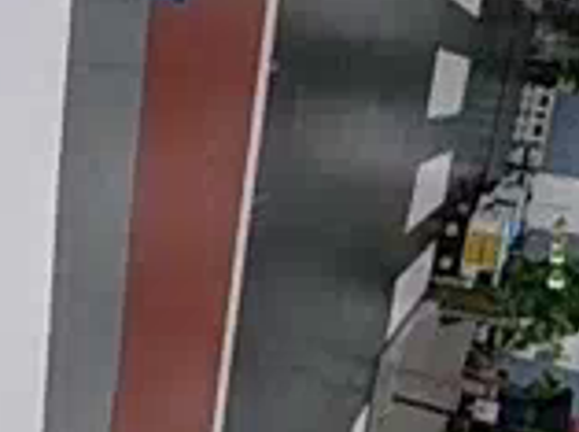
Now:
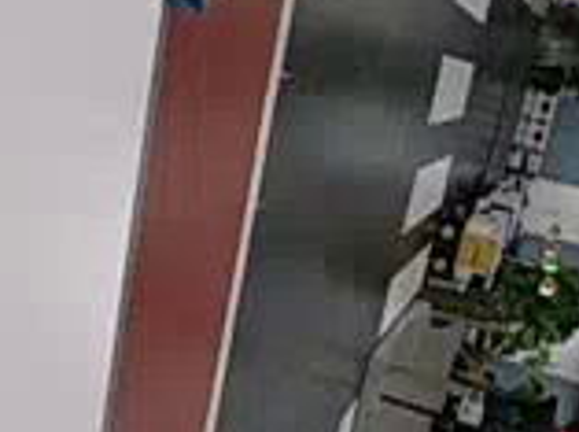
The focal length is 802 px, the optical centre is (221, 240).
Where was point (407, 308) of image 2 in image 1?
[414, 309]
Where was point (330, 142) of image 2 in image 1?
[325, 138]
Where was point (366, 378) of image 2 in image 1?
[377, 382]
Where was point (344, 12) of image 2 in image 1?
[333, 6]
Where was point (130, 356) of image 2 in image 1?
[129, 362]
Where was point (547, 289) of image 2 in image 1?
[556, 282]
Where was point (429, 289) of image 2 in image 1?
[436, 288]
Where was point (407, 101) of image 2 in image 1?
[403, 96]
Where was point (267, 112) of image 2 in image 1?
[258, 108]
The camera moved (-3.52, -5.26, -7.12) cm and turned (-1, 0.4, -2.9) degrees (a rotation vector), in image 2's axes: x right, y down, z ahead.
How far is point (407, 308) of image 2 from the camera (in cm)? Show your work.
In image 1: (414, 309)
Lens distortion: small
Corrected for the turn = (414, 309) rotated by (1, -0.4, 2.9) degrees = (404, 304)
Disparity in y = 304 - 308 = -4 px, too small to triangulate
Depth: about 795.3 cm
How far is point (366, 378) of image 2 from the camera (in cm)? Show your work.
In image 1: (377, 382)
Lens distortion: small
Corrected for the turn = (377, 382) rotated by (1, -0.4, 2.9) degrees = (364, 375)
Disparity in y = 375 - 378 = -3 px, too small to triangulate
Depth: about 675.4 cm
